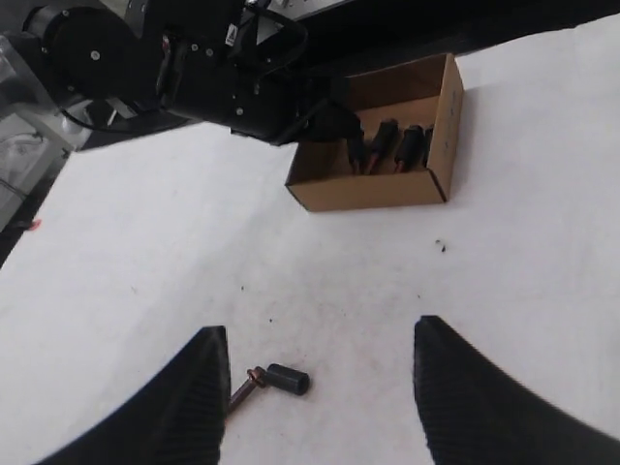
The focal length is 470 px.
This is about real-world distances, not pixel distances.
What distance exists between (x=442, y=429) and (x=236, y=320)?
397 millimetres

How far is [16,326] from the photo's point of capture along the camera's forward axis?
63.3 centimetres

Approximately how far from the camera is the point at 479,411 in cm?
7.8

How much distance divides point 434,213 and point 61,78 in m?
0.301

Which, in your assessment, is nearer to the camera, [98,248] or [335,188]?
[335,188]

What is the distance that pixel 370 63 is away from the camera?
59.2 cm

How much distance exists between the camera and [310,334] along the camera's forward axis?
407 mm

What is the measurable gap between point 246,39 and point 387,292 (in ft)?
0.753

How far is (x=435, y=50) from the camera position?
0.546 m

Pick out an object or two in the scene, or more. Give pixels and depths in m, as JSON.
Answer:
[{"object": "black sleeve", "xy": [287, 379], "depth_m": 0.379}, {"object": "loose copper bolt", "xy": [243, 389], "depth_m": 0.108}]

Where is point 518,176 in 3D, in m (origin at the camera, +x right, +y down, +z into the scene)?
(0.169, -0.029, 0.398)

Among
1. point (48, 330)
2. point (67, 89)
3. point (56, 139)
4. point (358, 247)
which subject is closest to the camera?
point (67, 89)

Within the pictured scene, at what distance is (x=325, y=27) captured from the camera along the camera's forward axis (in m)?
0.621

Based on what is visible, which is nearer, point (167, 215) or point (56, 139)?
point (167, 215)

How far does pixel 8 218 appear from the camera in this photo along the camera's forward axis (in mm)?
2451

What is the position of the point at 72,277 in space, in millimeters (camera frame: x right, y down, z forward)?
(-325, 88, 637)

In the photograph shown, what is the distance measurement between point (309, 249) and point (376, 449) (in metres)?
0.190

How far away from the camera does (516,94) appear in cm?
44.8
